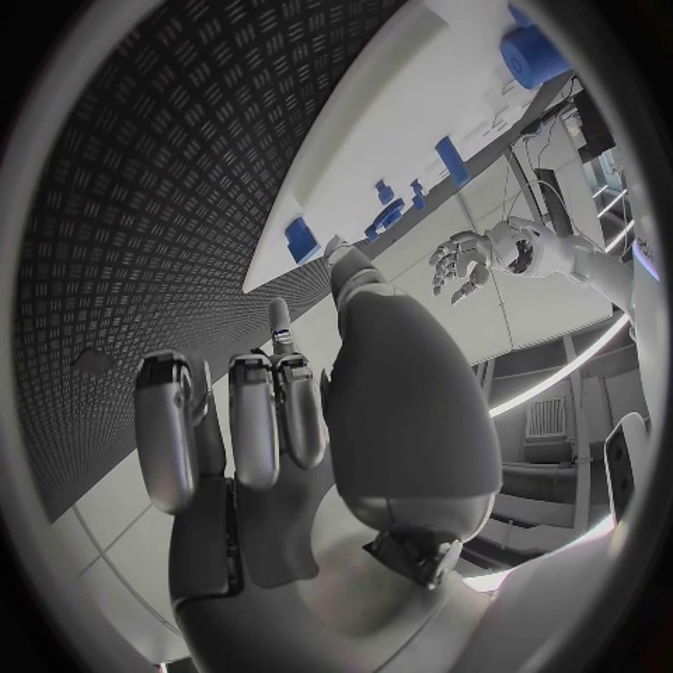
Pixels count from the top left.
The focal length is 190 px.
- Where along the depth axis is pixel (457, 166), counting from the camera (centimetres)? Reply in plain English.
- Seen from the camera, pixel (457, 166) lies at a depth of 11 cm.
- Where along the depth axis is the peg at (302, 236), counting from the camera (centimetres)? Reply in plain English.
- Seen from the camera, the peg at (302, 236) lies at a depth of 13 cm.
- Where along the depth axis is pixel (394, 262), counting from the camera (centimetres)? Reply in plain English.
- Seen from the camera, pixel (394, 262) lies at a depth of 159 cm.
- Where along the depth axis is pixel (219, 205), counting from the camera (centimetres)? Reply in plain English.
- Seen from the camera, pixel (219, 205) lies at a depth of 8 cm.
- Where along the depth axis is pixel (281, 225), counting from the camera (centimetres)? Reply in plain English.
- Seen from the camera, pixel (281, 225) lies at a depth of 12 cm.
